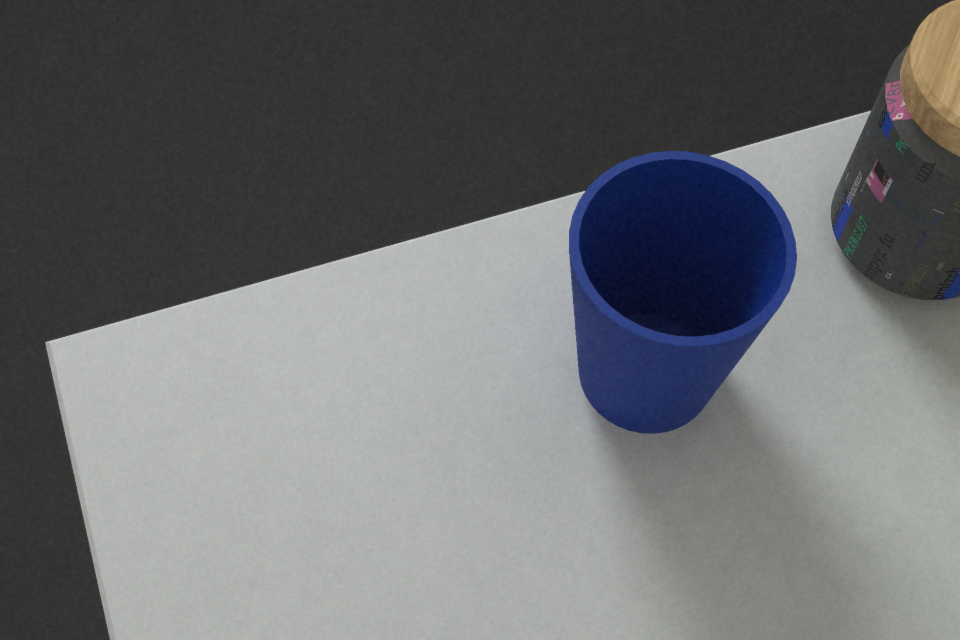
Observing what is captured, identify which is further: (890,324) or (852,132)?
(852,132)

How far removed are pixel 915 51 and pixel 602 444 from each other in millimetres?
159

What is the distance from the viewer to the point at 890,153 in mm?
431

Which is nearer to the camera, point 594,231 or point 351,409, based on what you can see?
point 594,231

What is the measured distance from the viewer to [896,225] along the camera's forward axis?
0.448 m

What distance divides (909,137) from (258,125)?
1034 mm

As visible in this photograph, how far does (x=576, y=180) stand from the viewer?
1357 mm

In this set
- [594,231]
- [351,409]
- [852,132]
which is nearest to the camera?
[594,231]

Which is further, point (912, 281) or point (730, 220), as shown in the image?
point (912, 281)

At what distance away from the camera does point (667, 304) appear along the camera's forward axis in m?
0.466

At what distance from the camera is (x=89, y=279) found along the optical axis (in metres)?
1.292

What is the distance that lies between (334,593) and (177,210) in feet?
3.138

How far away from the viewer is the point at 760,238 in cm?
41.0

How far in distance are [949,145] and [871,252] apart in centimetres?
6.5

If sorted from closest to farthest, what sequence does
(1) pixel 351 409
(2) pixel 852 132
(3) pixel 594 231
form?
(3) pixel 594 231 < (1) pixel 351 409 < (2) pixel 852 132

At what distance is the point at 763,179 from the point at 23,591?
0.855 meters

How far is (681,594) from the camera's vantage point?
0.430 m

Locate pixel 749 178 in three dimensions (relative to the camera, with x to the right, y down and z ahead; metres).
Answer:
(0.080, -0.042, 0.405)

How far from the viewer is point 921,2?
1476mm

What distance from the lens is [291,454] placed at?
45.0 centimetres

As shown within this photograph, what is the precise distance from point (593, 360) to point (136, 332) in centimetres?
16.1

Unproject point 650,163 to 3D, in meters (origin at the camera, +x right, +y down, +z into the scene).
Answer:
(0.051, -0.047, 0.408)

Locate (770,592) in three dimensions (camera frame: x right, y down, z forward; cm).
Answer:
(9.2, 8.6, 43.1)
